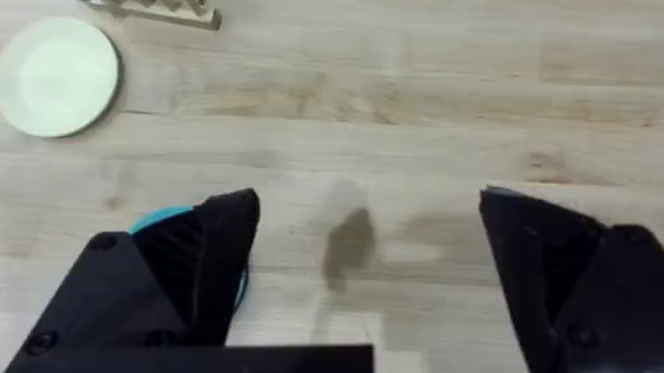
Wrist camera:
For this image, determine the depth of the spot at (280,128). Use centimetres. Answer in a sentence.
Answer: The distance from the camera to the spot at (280,128) is 44.1 centimetres.
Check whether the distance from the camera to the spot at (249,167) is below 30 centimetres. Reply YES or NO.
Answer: NO
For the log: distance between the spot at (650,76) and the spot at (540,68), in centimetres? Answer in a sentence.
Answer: The spot at (650,76) and the spot at (540,68) are 9.7 centimetres apart.
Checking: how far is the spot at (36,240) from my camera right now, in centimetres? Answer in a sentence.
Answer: The spot at (36,240) appears at a camera distance of 44.9 centimetres.
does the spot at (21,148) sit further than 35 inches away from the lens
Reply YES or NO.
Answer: NO
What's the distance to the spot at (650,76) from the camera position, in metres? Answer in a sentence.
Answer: The spot at (650,76) lies at roughly 0.414 metres from the camera.
